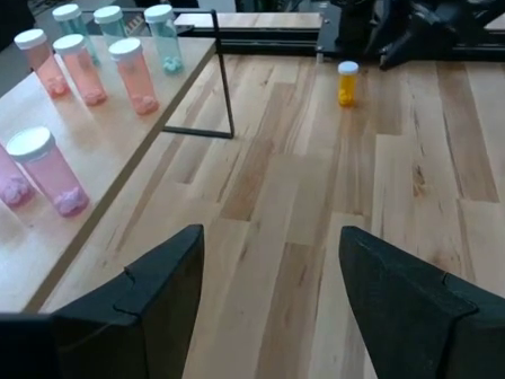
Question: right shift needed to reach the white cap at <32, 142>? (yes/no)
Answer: No.

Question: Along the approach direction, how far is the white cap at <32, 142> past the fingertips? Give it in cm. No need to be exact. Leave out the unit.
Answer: 11

